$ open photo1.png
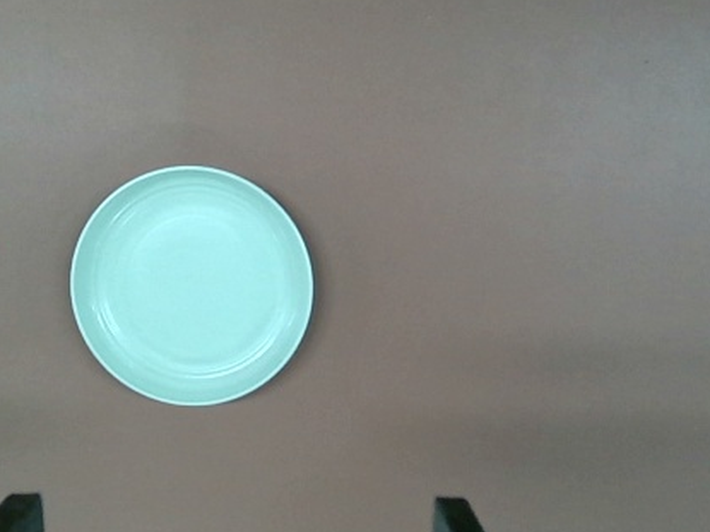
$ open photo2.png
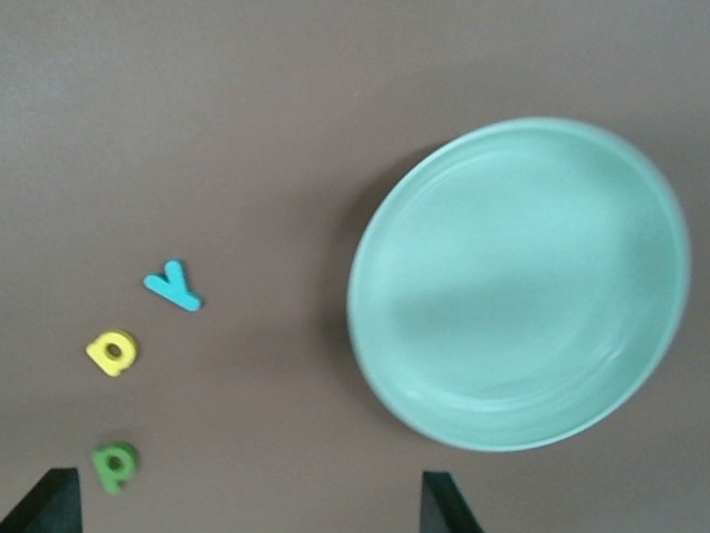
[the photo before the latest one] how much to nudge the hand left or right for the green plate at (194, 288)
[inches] 2.6 inches to the left
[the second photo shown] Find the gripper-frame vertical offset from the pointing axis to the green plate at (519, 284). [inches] 1.2 inches up
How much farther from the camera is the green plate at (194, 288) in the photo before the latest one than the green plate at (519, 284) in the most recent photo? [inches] 8.3 inches
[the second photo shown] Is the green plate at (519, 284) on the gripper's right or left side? right
